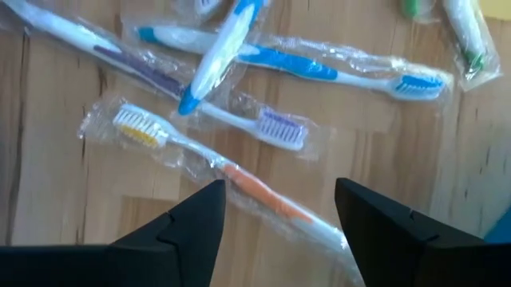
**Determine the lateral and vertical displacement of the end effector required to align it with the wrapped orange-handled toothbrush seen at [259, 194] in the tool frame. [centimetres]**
left: 1.1 centimetres, down: 2.5 centimetres

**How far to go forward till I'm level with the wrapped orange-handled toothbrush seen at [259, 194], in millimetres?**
34 millimetres

